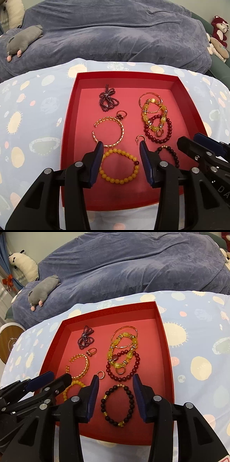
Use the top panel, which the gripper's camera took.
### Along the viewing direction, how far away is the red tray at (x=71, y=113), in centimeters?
approximately 17.6 centimeters

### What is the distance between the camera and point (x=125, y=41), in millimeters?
approximately 615 millimeters

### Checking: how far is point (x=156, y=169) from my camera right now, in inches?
approximately 2.8 inches

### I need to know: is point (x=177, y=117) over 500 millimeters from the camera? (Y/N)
N

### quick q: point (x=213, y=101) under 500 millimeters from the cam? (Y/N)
Y

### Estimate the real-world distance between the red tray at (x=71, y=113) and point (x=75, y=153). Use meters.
approximately 0.068 meters

